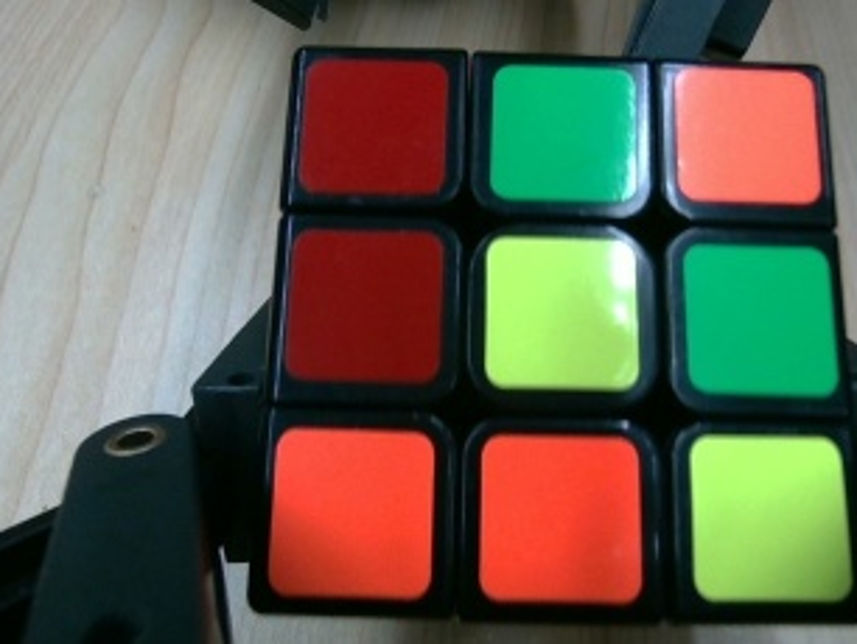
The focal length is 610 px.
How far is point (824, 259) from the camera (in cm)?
5.6
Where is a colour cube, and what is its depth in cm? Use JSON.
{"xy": [555, 452], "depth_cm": 5.2}
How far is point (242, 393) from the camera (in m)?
0.070
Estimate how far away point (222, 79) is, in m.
0.168
